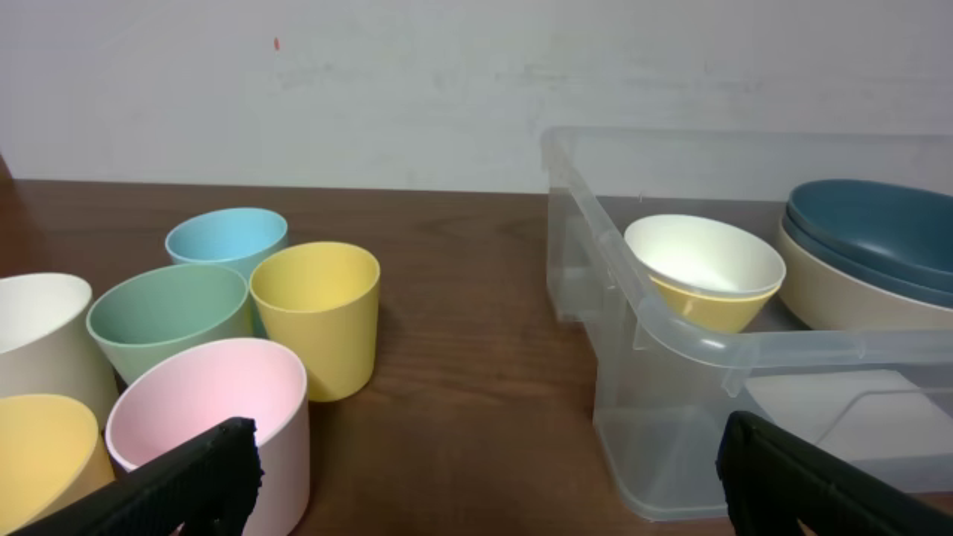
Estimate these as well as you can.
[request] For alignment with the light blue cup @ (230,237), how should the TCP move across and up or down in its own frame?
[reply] 18.6 cm left and 6.4 cm down
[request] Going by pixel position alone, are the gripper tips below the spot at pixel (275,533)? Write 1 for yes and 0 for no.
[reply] 0
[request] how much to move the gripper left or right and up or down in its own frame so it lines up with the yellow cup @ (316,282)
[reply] 11.2 cm left and 8.2 cm down
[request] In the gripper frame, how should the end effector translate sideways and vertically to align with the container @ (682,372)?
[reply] 7.9 cm right and 4.6 cm down
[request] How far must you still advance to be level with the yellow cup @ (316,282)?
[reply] 22.4 cm
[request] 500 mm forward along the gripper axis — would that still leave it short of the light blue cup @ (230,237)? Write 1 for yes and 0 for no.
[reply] 0
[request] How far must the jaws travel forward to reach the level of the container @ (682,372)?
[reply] 7.9 cm
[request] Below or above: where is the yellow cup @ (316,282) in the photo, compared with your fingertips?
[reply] above
